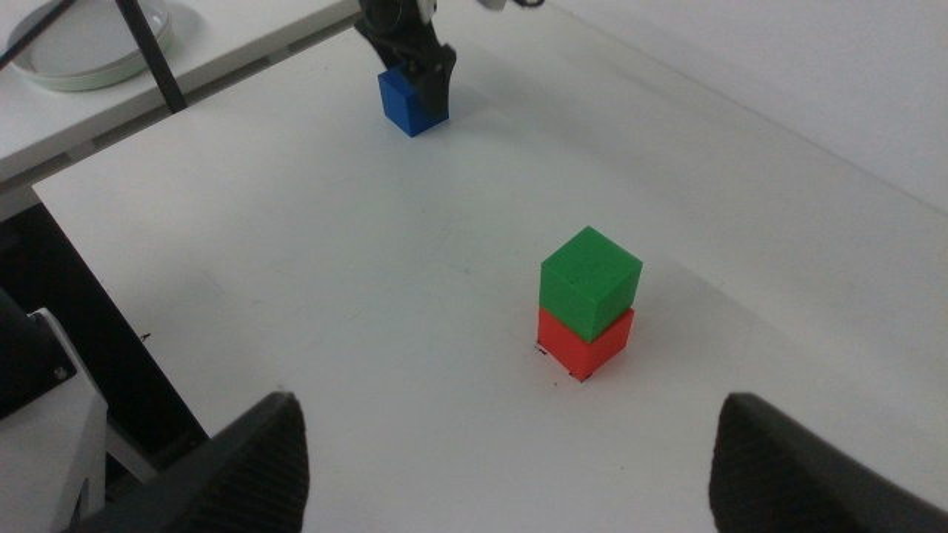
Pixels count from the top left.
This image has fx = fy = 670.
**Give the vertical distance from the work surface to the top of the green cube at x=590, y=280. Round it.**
4 inches

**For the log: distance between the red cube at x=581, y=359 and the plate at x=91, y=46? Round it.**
27 inches

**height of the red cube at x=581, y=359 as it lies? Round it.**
2 inches

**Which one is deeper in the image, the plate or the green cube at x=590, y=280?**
The plate

